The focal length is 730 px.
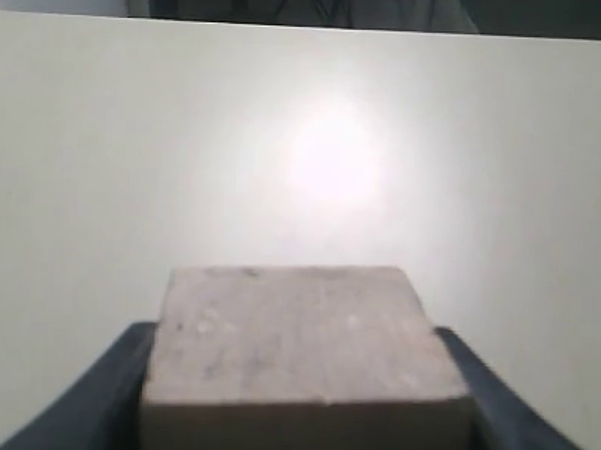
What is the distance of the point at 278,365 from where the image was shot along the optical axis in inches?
3.91

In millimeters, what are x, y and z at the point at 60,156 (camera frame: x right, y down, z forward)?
(-192, -55, 586)

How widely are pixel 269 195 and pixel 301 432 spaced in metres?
0.47

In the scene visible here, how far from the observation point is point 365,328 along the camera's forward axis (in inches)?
4.11

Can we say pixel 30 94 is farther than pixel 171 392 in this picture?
Yes

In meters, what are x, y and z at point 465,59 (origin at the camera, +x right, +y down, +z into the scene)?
(0.175, -0.176, 0.773)

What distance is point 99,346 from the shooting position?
42.8 centimetres

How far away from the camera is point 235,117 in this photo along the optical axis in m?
0.65

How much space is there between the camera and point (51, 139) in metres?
0.60

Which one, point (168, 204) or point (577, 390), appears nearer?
point (577, 390)

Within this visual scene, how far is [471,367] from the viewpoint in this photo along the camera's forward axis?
0.327ft

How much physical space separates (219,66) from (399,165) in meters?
0.24

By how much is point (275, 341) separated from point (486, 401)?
0.03m

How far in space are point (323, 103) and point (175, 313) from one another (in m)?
0.58

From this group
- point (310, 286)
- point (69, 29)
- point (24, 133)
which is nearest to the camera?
point (310, 286)

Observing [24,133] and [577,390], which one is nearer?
[577,390]

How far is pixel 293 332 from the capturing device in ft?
0.34

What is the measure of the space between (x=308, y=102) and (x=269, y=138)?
7.6cm

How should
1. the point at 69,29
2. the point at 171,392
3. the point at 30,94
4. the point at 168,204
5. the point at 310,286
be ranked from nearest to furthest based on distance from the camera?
the point at 171,392, the point at 310,286, the point at 168,204, the point at 30,94, the point at 69,29

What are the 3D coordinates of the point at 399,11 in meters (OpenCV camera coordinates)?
(0.287, -0.616, 2.096)

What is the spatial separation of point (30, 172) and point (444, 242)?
1.042 ft

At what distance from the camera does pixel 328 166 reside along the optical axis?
59.2cm

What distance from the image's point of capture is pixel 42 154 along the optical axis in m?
0.59
